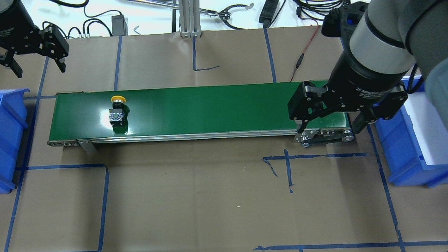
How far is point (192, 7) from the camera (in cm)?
96.5
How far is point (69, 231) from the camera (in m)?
0.83
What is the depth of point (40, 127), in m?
0.95
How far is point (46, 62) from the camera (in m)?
1.06
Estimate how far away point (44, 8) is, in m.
1.29
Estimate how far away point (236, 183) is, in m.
0.85
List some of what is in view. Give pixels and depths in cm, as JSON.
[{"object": "red black power wire", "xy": [299, 61], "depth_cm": 100.4}, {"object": "aluminium frame post", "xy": [189, 11], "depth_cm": 97.8}]
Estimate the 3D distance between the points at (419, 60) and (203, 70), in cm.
79.0
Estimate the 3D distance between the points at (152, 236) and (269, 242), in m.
0.29
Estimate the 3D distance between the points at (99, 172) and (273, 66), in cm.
61.3
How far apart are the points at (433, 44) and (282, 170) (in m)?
0.62
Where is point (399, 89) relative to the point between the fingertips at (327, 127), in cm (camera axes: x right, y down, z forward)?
5.8, -4.1, -9.5
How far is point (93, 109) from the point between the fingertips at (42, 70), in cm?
22.8
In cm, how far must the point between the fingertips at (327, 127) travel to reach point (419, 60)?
27.0
